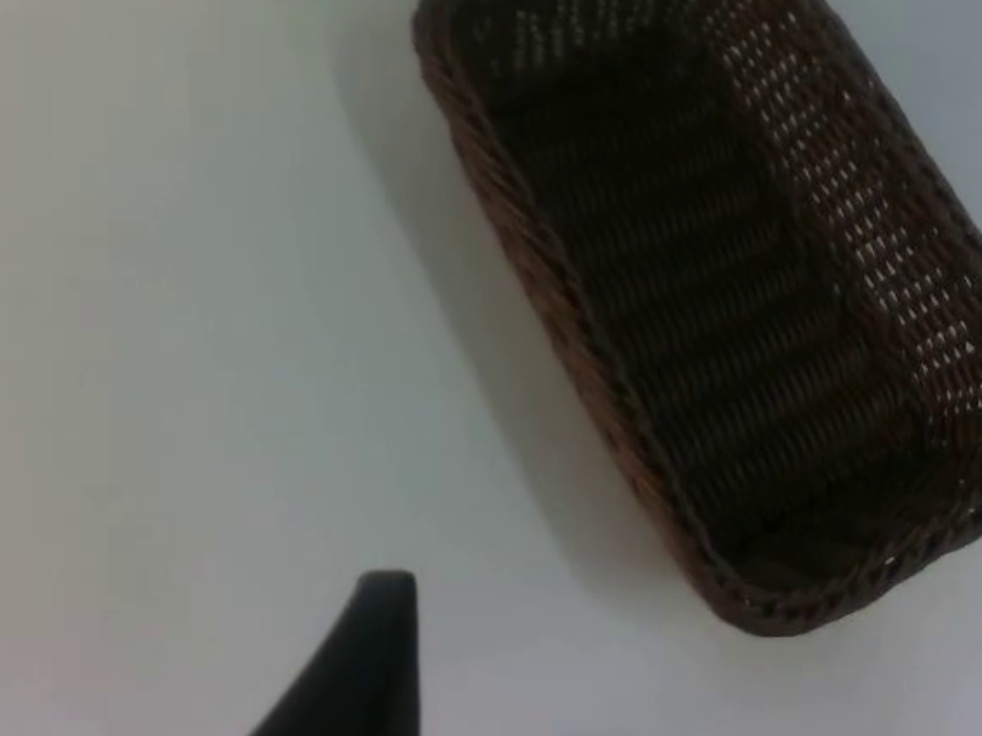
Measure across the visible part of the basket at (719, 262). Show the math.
True span ~ 19.0 cm
Edges: (552, 347), (922, 146)
Span in the image = sqrt((922 - 552)**2 + (347 - 146)**2) = 421 px
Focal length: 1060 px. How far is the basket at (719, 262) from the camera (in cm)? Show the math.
Depth = focal length * true span / span in the image = 1060 * 19.0 / 421 = 47.8 cm
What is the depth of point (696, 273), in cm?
48.4
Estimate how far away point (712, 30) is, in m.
0.521
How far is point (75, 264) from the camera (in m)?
0.427
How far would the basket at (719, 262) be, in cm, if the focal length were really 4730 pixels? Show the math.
Depth = focal length * true span / span in the image = 4730 * 19.0 / 421 = 213.5 cm
